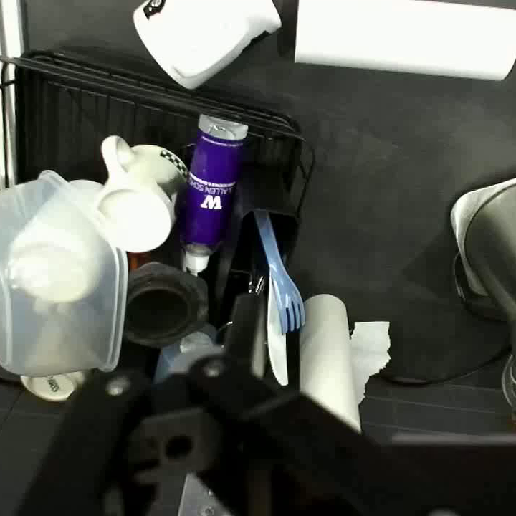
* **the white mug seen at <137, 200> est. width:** 7 centimeters.
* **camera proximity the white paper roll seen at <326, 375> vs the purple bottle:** The purple bottle.
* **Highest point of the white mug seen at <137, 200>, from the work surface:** 14 centimeters.
